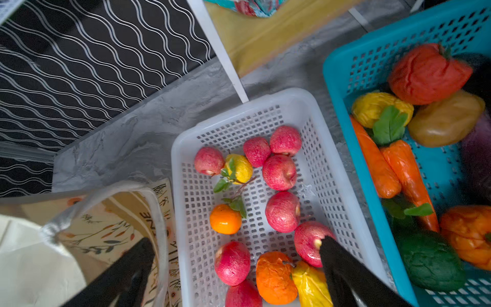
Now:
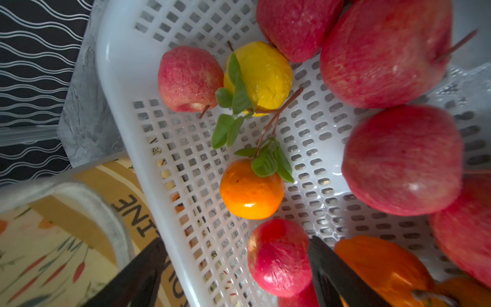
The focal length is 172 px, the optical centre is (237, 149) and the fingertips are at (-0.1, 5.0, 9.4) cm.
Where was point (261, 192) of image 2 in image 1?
[232, 217]
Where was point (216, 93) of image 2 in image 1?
[221, 169]
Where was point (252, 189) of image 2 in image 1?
[227, 215]
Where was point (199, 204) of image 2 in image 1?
[196, 221]
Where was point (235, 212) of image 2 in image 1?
[216, 227]
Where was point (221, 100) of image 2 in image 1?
[223, 172]
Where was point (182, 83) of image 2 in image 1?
[209, 161]
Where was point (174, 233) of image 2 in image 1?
[184, 230]
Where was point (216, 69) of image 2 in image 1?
[222, 160]
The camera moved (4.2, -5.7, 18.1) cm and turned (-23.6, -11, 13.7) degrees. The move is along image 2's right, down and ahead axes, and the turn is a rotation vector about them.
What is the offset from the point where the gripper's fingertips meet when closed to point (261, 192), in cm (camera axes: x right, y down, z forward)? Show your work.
Match in image 1: (232, 217)
Lens distortion: small, but non-square pixels can throw off triangulation
Depth by eye ≈ 13.8 cm
Right of the camera ≈ 2.0 cm
Down from the camera ≈ 3.2 cm
From the fingertips = (right, down, depth) - fingertips = (2.0, 3.2, 13.8) - (-0.1, 5.0, 9.4) = (2.1, -1.8, 4.4) cm
Would closing now pinch that exact spot? no
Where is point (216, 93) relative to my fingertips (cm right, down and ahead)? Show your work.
Match in image 1: (221, 169)
Lens distortion: small
Corrected for the turn = (221, 169) rotated by (23.6, 11, -13.7) degrees = (251, 96)
Parallax in x = 251 - 216 = 35 px
Pixels from centre = 251 - 237 = 14 px
Depth = (focal length × move right - pixels from centre × move ahead) / parallax = (172 × 4.2 - 14 × 18.1) / 35 = (722.4 - 253.4) / 35 = 469 / 35 = 13.4 cm
Right of the camera ≈ -1.7 cm
Down from the camera ≈ -4.1 cm
From the fingertips = (right, down, depth) - fingertips = (-1.7, -4.1, 13.4) - (-0.1, 5.0, 9.4) = (-1.6, -9.1, 4.0) cm
Would closing now pinch that exact spot? no
